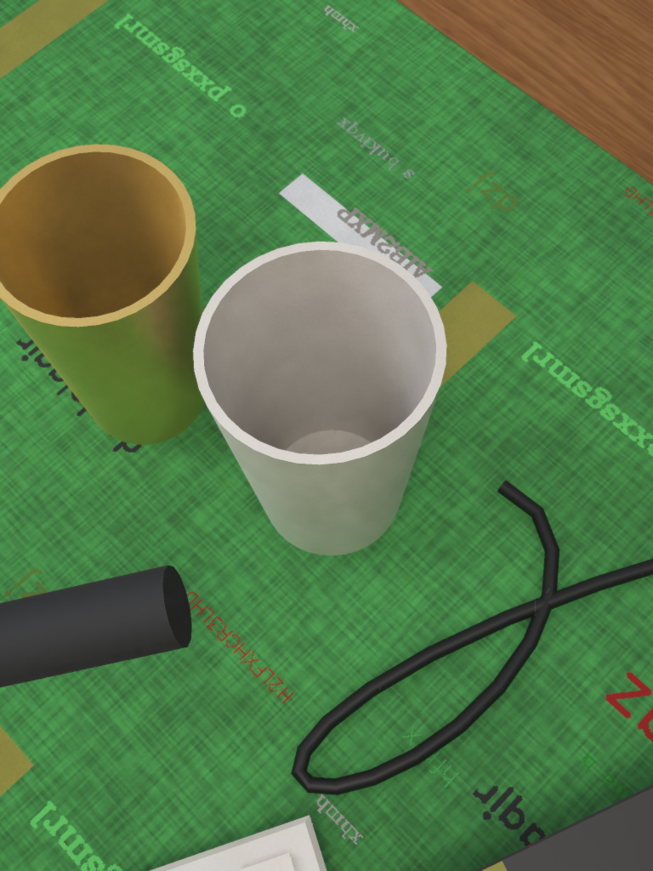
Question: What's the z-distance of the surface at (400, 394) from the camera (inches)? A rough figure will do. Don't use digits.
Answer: Sixteen inches

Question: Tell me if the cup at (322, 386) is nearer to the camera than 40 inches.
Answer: Yes

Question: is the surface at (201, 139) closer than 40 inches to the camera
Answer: Yes

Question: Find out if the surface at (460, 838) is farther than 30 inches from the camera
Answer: No

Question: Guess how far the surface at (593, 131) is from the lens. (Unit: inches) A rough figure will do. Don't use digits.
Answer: Sixty-three inches

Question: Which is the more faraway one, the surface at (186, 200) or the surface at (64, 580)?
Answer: The surface at (64, 580)

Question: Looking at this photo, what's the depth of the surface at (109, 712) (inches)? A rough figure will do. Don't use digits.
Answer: Sixteen inches

